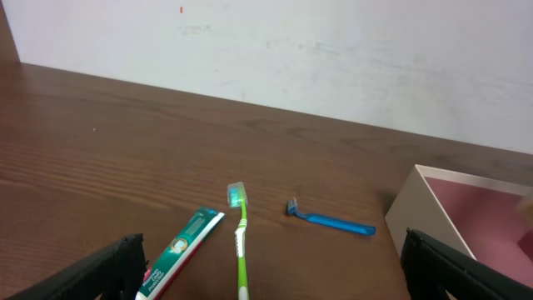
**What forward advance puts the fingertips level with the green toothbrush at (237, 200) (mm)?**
199 millimetres.

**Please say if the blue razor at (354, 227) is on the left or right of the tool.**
Right.

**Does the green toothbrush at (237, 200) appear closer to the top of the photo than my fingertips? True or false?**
True.

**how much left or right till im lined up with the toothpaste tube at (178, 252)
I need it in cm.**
8.3 centimetres left.

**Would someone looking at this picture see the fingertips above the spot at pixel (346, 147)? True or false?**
False.

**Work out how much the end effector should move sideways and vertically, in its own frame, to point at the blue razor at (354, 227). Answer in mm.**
105 millimetres right, 158 millimetres down.

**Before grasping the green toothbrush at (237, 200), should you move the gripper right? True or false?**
False.

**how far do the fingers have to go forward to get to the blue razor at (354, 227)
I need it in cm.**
18.4 centimetres.

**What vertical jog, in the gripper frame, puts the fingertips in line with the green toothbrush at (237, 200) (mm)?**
128 millimetres down.

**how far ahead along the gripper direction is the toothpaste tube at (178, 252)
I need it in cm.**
11.2 centimetres.

